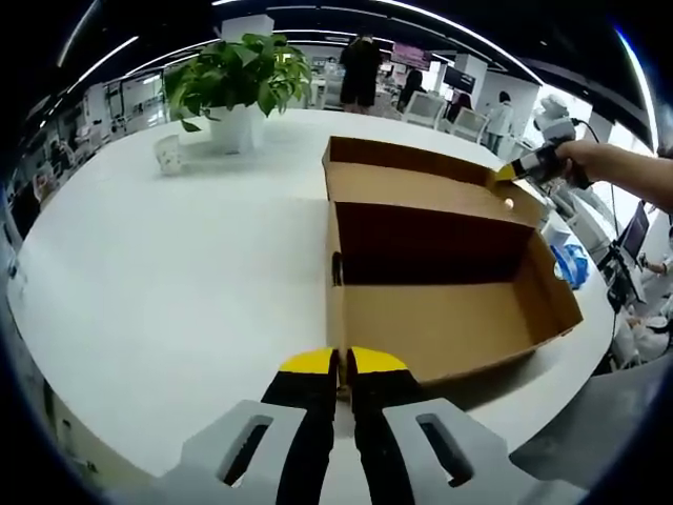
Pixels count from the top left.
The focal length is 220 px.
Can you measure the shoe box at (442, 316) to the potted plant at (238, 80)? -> 50.8 cm
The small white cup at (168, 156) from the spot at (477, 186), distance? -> 63.4 cm
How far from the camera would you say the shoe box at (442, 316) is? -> 20.9 cm
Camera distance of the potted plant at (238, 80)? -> 29.7 cm
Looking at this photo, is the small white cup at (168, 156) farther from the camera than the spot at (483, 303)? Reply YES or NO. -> YES
